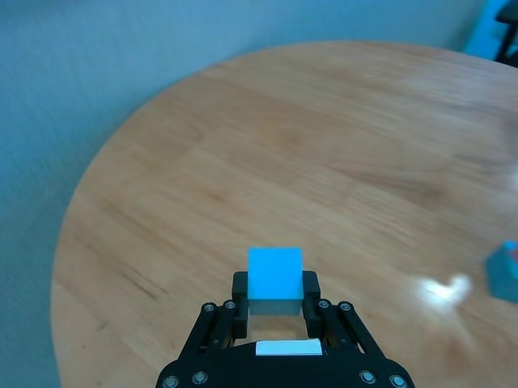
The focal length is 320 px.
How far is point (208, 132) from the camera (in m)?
0.361
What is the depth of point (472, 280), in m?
0.234
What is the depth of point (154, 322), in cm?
22.5
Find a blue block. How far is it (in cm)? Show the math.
Pixel: (276, 293)
Edge pixels: (275, 248), (275, 314)
Apparent size = 314 - 248 = 66 px
Physical size: about 3.7 cm
Depth = focal length * physical size / apparent size = 320 * 3.7 / 66 = 17.9 cm
